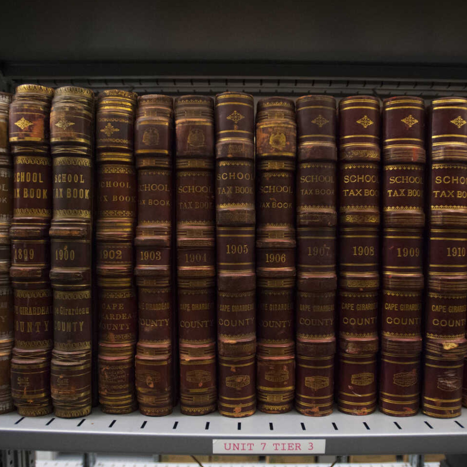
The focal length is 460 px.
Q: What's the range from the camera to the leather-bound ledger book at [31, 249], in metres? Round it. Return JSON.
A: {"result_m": 0.63}
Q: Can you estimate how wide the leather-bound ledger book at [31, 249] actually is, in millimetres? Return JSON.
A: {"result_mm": 51}
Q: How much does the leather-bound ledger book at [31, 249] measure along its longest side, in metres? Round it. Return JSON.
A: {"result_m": 0.45}
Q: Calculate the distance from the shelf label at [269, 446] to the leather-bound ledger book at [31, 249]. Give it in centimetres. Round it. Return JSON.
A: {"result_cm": 41}
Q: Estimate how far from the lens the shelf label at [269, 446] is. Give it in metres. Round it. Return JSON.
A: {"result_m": 0.58}
